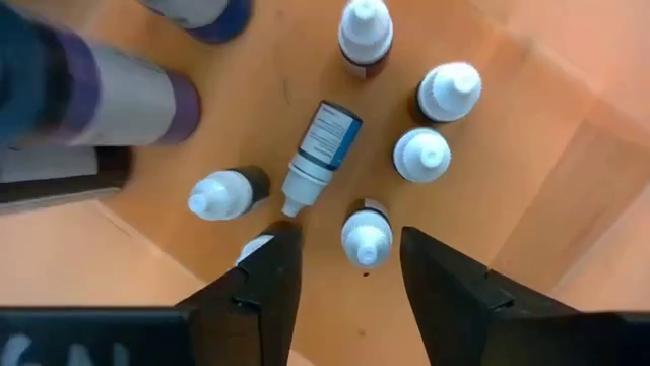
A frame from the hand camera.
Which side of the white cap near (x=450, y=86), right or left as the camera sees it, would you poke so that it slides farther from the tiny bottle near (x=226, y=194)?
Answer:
left
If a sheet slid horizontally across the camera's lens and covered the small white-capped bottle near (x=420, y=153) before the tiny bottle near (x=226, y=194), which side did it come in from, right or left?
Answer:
right
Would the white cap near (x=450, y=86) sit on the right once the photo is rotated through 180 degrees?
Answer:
no
